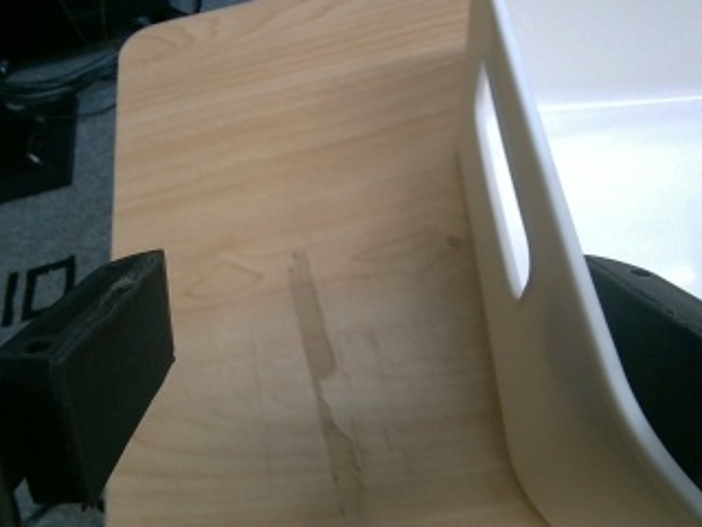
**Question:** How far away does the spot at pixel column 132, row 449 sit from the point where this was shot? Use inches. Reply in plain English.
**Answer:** In this image, the depth of the spot at pixel column 132, row 449 is roughly 6.3 inches.

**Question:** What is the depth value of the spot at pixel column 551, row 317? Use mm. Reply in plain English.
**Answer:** The spot at pixel column 551, row 317 is at a depth of 94 millimetres.

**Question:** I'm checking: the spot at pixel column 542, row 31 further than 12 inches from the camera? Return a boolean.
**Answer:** False

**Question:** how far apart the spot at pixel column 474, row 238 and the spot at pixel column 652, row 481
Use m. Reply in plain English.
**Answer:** As the crow flies, the spot at pixel column 474, row 238 to the spot at pixel column 652, row 481 is 0.127 metres.

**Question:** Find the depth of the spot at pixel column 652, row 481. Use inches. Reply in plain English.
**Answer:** From the viewpoint of this photo, the spot at pixel column 652, row 481 is 2.7 inches away.

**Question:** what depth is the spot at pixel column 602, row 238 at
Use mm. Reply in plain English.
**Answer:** The spot at pixel column 602, row 238 lies at roughly 188 millimetres from the camera.

